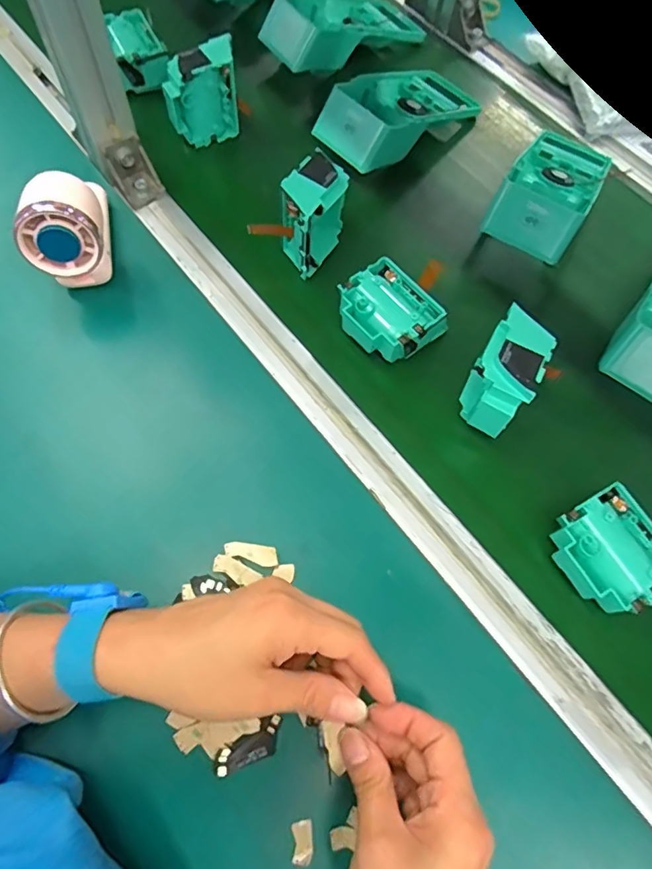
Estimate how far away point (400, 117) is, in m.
0.51
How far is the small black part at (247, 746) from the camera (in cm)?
31.4
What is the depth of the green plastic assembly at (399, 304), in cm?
43.1
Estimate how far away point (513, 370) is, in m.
0.37
